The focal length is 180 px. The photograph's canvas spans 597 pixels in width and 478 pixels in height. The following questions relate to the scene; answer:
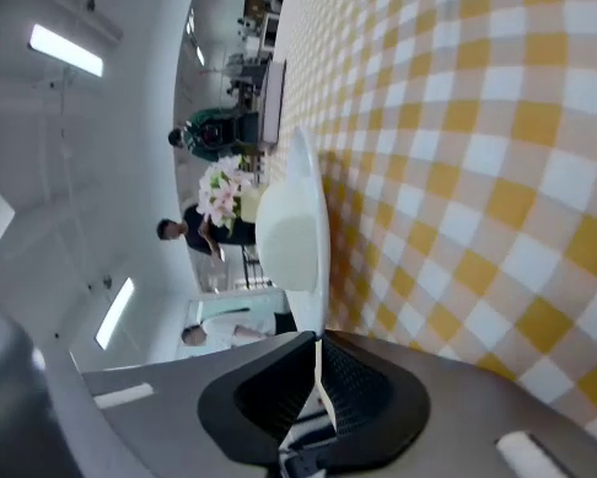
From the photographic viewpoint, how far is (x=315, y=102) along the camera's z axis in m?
0.147

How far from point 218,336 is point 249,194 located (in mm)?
1454

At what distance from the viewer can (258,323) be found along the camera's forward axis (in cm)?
153.3

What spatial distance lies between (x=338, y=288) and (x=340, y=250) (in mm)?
30

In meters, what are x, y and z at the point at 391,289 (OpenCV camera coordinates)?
(0.040, 0.022, 0.074)

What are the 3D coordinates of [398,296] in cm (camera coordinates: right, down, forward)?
(4.1, 2.4, 6.9)

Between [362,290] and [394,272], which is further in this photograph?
[362,290]

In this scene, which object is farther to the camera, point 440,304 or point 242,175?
point 242,175

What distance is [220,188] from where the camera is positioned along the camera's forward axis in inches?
16.87

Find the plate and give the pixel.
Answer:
[306,156]

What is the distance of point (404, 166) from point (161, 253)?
13.998ft

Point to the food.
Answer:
[281, 242]

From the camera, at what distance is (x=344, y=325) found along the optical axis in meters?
0.117

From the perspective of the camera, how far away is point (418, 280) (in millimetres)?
59

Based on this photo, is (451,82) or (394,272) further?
(394,272)

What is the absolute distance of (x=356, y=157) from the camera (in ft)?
0.303

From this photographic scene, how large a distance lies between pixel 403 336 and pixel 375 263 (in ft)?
0.115

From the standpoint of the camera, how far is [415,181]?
58 millimetres

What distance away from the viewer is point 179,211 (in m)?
3.147
